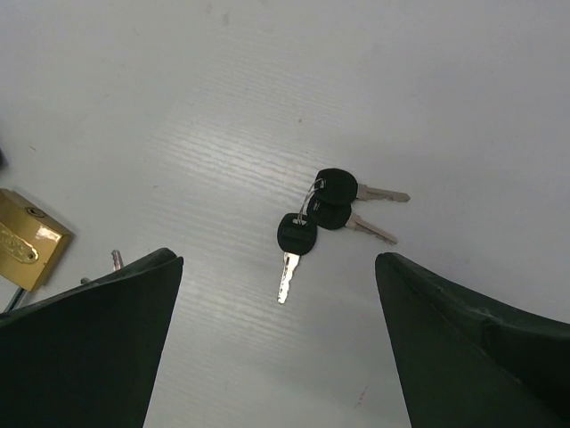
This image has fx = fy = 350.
To carry the brass padlock at (34,241) over to the key at (296,238), should the arm head toward the left side of the frame?
no
If this photo were mirrored horizontally, which would appear on the left, the key at (296,238) or the brass padlock at (34,241)?
the key
